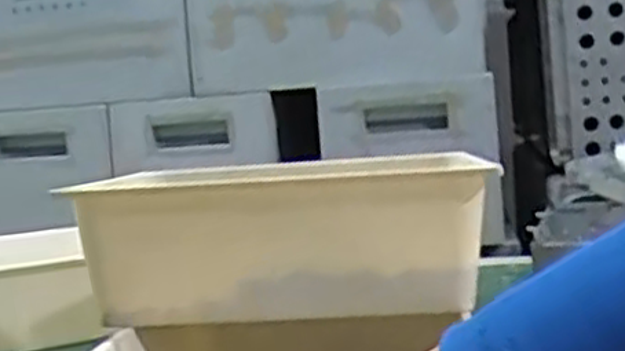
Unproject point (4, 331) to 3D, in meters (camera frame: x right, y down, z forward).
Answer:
(-0.380, 0.192, 1.161)

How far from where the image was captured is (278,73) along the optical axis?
1.58 metres

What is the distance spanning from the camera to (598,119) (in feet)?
4.97

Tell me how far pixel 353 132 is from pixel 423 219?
3.211 feet

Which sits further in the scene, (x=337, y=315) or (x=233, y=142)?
(x=233, y=142)

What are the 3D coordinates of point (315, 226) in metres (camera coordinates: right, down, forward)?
(0.002, 0.038, 0.709)

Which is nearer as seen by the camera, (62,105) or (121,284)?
(121,284)

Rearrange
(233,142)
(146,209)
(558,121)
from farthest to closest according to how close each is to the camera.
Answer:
(233,142)
(558,121)
(146,209)

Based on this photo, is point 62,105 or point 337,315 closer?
point 337,315

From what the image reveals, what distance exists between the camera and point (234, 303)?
0.74 meters

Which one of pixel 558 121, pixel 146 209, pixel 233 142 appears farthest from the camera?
pixel 233 142

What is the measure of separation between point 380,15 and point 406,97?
0.15 meters

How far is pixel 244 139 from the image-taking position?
1.69 metres

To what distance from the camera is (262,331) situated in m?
0.76

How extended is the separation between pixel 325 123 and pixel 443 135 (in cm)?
22.5

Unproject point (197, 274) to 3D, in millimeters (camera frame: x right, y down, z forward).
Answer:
(-89, 76, 727)

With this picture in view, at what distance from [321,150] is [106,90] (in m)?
0.41

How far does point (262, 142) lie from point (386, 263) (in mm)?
1014

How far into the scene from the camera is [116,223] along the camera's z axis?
72.0 centimetres

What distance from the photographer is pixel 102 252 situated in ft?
2.36

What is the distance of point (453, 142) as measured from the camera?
154.1 cm

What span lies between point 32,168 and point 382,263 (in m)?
1.13

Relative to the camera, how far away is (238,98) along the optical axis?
1571mm
